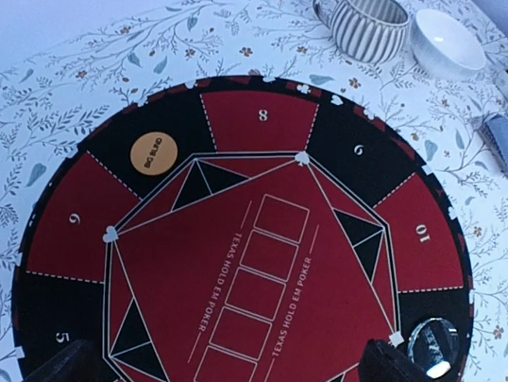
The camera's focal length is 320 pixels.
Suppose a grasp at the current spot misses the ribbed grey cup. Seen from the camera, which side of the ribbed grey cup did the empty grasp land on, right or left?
left
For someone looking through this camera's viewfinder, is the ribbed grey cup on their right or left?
right
